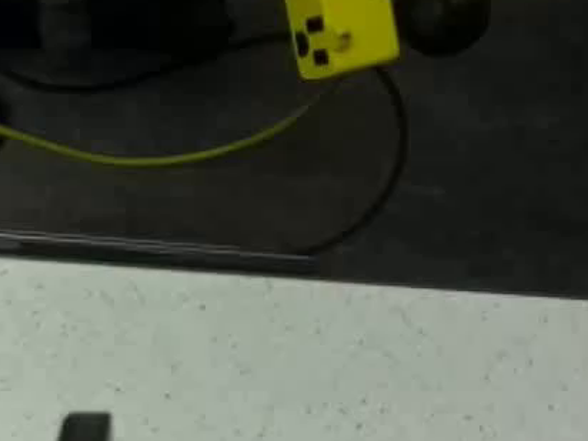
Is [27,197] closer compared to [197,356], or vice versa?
[197,356]

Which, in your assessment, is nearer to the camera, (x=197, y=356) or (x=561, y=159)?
(x=197, y=356)

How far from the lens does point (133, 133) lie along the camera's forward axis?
51.09 inches

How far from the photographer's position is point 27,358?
37.0 cm

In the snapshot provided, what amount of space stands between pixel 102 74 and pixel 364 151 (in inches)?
13.45

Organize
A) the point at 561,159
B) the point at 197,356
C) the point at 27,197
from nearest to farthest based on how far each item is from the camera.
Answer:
the point at 197,356
the point at 27,197
the point at 561,159

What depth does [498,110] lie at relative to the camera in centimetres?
137.5

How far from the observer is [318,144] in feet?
4.389

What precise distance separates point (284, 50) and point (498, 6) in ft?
0.908

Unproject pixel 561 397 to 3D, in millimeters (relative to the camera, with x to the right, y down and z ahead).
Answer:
(102, 69, 410)

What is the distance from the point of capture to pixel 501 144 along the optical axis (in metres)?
1.374

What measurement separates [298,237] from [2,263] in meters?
0.972

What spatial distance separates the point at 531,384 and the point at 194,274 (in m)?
0.136

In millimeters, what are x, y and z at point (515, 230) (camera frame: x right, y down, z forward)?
(280, 15, 1376)

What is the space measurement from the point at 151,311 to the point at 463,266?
102.1 centimetres

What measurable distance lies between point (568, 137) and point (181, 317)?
108.9 centimetres

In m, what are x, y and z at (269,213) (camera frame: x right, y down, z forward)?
(-0.033, -0.008, 1.328)

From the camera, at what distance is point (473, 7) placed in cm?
72.1

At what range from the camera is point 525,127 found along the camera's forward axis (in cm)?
138.1

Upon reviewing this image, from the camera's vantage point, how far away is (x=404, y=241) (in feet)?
4.437

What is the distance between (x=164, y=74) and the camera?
1304 millimetres

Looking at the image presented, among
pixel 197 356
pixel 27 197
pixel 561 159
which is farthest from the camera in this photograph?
pixel 561 159
